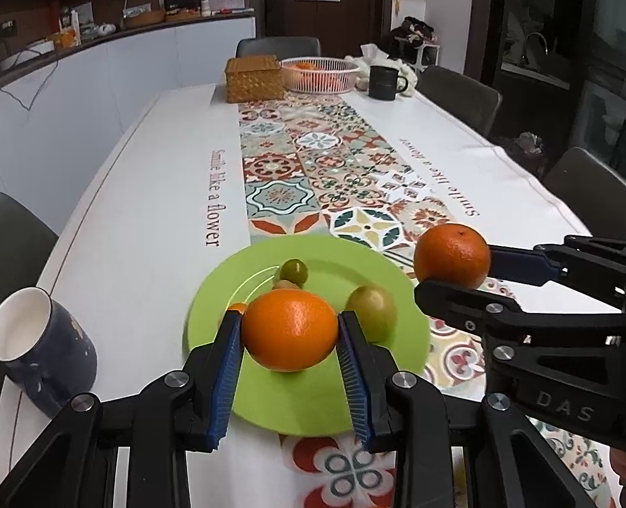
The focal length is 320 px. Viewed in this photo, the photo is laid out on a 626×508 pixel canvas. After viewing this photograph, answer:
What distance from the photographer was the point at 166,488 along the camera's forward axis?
4.3 cm

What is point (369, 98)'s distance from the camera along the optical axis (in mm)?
845

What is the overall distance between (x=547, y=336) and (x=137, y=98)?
2074 millimetres

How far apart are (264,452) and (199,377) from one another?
175 millimetres

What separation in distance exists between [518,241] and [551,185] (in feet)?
0.825

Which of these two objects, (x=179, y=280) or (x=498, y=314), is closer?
(x=498, y=314)

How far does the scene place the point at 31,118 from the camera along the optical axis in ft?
2.388

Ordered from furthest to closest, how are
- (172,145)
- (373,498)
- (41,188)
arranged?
(41,188) → (172,145) → (373,498)

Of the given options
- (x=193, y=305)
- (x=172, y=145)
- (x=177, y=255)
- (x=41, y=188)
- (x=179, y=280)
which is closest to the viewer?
(x=193, y=305)

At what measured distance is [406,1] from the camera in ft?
5.560

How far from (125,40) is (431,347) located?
6.584 ft

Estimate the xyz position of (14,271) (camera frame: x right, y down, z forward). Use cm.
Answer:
(-40.6, 3.2, 30.1)

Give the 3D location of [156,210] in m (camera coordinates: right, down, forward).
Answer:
(-0.226, -0.062, 0.425)

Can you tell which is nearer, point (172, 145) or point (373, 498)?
point (373, 498)

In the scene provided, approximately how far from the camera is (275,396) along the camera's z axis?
0.771ft

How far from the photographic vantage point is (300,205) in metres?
0.440

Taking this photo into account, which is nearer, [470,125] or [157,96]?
[470,125]

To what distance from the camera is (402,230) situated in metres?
0.408

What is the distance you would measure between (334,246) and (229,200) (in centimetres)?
18.2

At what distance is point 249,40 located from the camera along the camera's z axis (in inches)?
44.49

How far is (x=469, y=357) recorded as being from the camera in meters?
0.273

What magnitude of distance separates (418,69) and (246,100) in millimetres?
1526

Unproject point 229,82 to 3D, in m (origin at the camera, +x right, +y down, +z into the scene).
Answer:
(-0.216, -0.453, 0.743)
